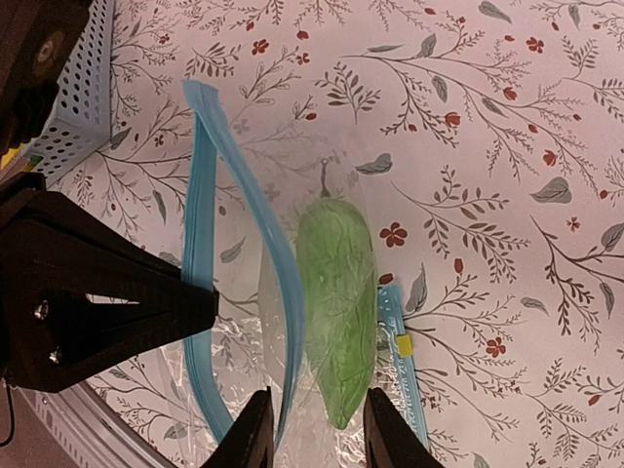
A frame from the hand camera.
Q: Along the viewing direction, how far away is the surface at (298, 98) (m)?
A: 0.243
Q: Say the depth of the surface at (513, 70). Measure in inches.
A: 8.0
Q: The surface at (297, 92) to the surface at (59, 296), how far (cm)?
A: 21.6
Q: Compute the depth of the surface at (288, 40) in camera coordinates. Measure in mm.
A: 253
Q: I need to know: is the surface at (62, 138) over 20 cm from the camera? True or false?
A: true
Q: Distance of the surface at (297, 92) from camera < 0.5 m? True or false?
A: true
